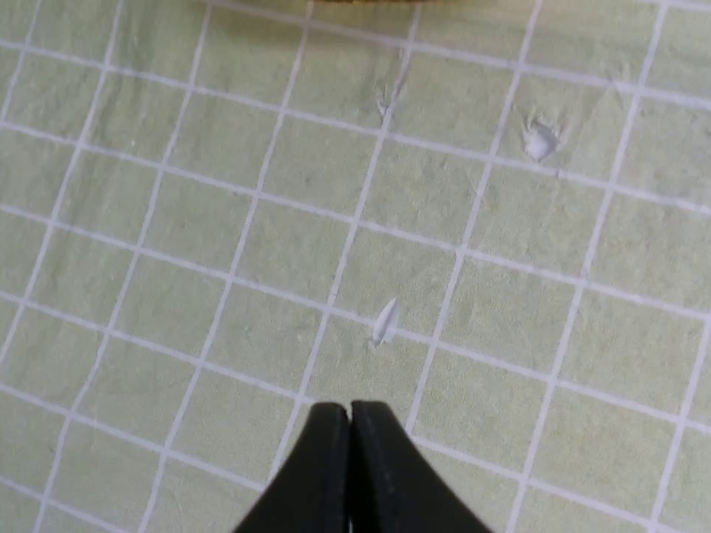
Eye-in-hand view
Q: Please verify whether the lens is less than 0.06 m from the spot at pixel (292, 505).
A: no
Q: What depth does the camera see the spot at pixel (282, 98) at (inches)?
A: approx. 12.4 in
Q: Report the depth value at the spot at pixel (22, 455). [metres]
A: approx. 0.316 m
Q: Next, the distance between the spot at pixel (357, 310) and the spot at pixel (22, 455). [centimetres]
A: approx. 17.7 cm
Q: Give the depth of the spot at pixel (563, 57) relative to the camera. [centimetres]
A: approx. 29.5 cm
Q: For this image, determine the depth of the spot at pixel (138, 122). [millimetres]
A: approx. 328 mm
